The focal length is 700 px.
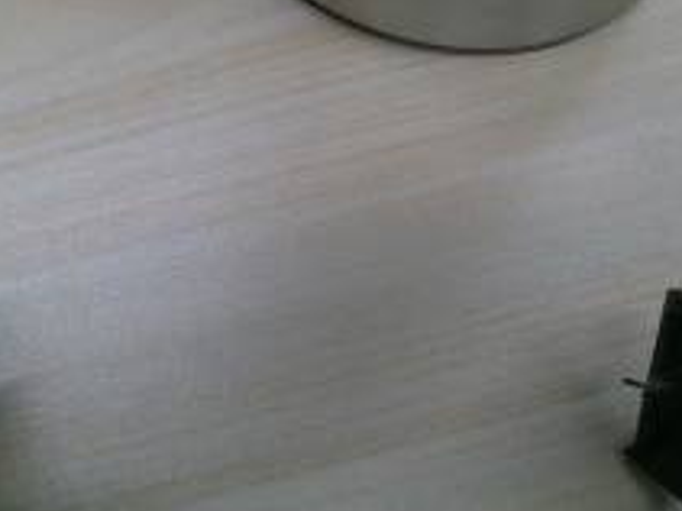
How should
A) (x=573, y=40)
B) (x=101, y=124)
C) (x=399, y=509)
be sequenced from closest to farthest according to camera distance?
(x=399, y=509) < (x=101, y=124) < (x=573, y=40)

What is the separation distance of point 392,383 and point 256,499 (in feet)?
0.087

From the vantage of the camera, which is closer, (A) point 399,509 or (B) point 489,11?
(A) point 399,509

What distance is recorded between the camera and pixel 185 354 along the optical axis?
10.4cm

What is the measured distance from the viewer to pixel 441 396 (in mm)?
107

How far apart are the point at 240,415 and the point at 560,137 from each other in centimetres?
7.7

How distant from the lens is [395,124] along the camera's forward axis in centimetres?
13.0

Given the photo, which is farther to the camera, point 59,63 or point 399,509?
point 59,63

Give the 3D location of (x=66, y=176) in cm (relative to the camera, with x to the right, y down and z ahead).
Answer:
(-4.7, -1.4, 11.5)

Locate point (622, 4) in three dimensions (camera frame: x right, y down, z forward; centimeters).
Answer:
(5.2, -4.7, 14.2)

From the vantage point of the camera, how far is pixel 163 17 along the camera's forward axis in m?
0.135

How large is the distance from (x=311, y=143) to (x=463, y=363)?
4.6 centimetres

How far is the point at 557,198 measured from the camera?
0.417 ft

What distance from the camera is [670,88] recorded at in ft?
0.470

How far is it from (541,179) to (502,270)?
0.020m

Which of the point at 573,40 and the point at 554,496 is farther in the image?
the point at 573,40

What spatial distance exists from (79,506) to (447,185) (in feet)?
0.258

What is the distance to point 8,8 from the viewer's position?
13.1cm

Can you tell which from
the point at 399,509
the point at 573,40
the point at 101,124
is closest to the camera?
the point at 399,509

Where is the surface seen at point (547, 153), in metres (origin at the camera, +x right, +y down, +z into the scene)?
(0.036, -0.018, 0.132)

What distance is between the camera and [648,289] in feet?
0.397

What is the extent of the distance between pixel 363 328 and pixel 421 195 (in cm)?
2.7

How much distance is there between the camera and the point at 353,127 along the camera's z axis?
129 mm
